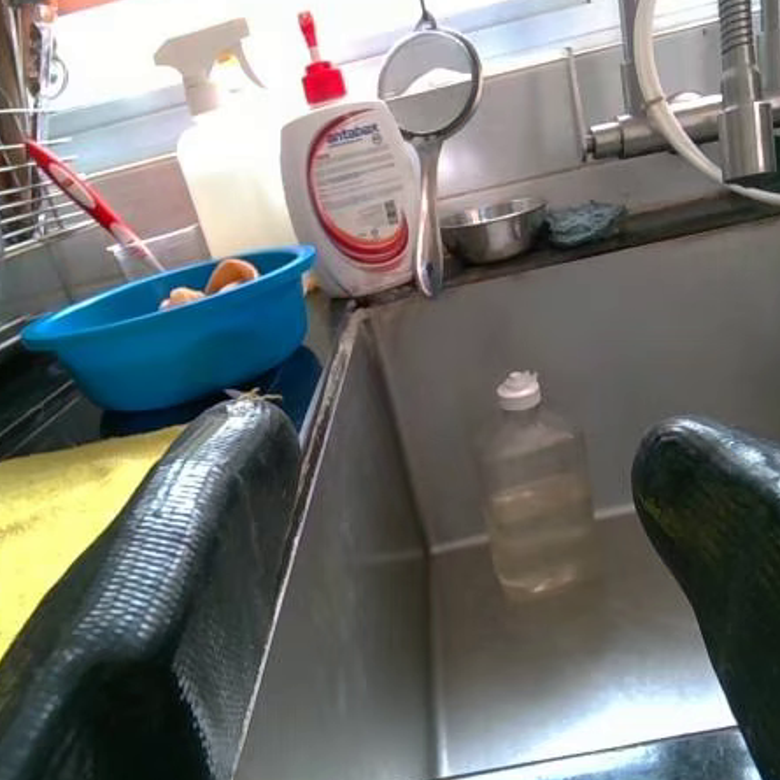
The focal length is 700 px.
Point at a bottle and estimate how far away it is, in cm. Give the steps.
Position in the image: (535, 491)
Opposite edges: (485, 488), (587, 477)
Span in pixels = √((587 - 485)² + (488 - 477)²) = 103 px
Actual span ≈ 7.7 cm
Depth = focal length × actual span / span in pixels = 700 × 7.7 / 103 = 52.3 cm
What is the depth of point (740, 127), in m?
0.318
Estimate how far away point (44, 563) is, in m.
0.230
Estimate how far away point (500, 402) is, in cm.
47.4
